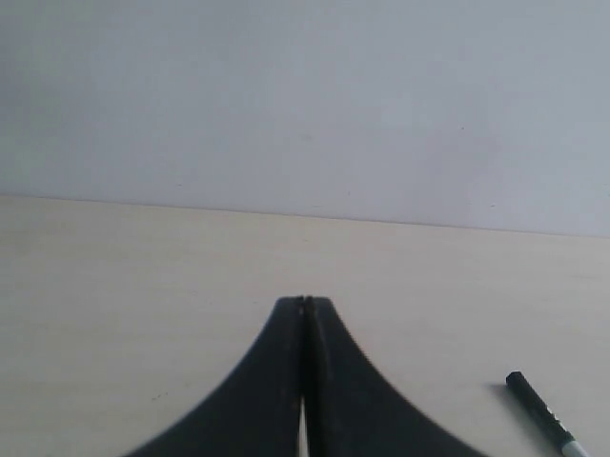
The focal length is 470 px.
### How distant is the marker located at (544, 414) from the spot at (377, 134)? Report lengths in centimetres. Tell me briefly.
Just about 39 cm.

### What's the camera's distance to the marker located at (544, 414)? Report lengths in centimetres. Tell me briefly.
About 39 cm.

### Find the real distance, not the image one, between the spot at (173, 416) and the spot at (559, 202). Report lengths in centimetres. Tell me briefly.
It's about 66 cm.

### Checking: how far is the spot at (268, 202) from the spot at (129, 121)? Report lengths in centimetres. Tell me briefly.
About 22 cm, straight-line.

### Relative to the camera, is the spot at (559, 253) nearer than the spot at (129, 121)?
no

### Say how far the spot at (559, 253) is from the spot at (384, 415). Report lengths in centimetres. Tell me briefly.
About 74 cm apart.

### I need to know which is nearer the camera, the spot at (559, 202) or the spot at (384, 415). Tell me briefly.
The spot at (384, 415), by the look of it.

